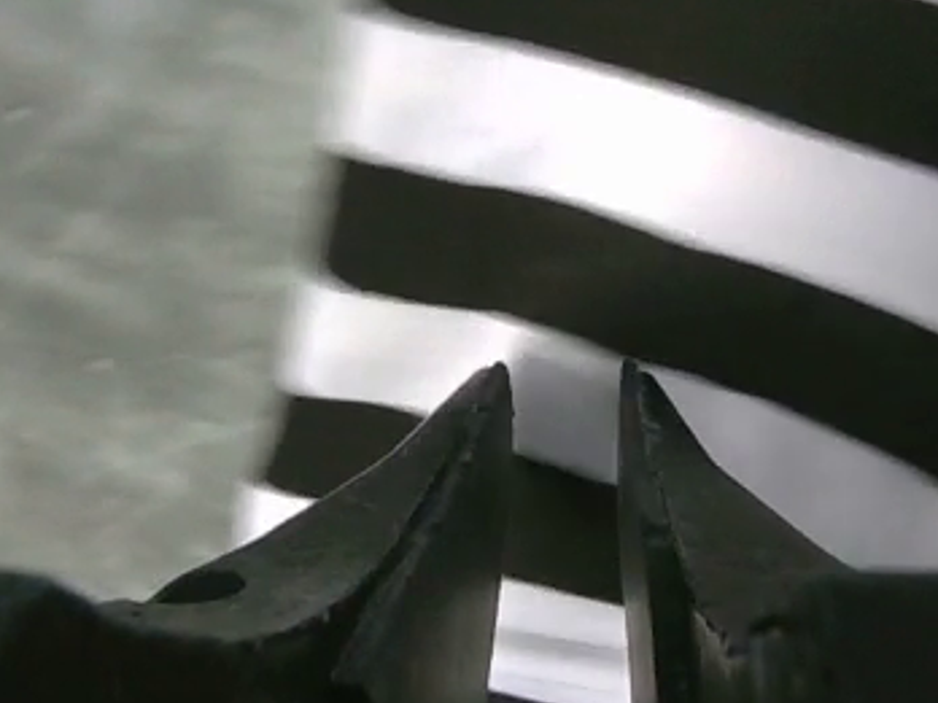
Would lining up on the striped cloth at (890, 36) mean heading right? Yes.
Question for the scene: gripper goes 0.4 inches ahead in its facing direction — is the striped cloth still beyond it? Yes.
